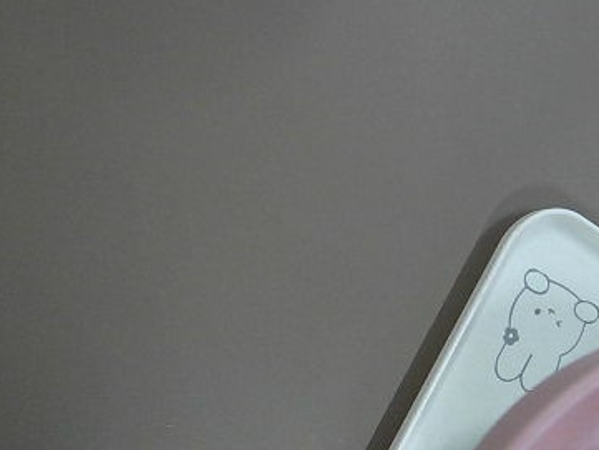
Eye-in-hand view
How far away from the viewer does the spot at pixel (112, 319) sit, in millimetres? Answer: 349
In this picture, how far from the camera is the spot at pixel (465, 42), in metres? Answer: 0.380
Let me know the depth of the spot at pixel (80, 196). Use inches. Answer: 13.2
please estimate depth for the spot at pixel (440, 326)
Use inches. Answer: 15.9
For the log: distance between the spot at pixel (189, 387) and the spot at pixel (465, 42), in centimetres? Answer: 21.5
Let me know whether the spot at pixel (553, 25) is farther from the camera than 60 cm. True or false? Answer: False
